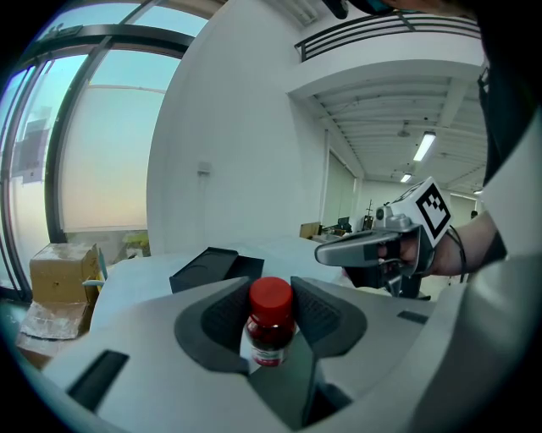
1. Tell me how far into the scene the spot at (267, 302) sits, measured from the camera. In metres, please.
About 0.081 m from the camera.
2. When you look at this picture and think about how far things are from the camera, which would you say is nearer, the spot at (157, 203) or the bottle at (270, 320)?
Pretty sure it's the bottle at (270, 320).
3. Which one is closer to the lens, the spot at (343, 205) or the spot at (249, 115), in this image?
The spot at (249, 115), I think.
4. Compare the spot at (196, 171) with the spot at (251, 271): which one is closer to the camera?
The closer one is the spot at (251, 271).
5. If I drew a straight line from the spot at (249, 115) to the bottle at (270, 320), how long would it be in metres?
About 1.315 m.
